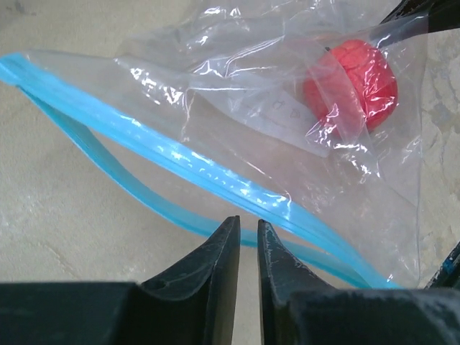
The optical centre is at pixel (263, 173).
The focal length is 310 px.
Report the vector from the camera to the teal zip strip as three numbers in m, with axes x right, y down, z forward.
(-0.090, -0.031, 0.146)

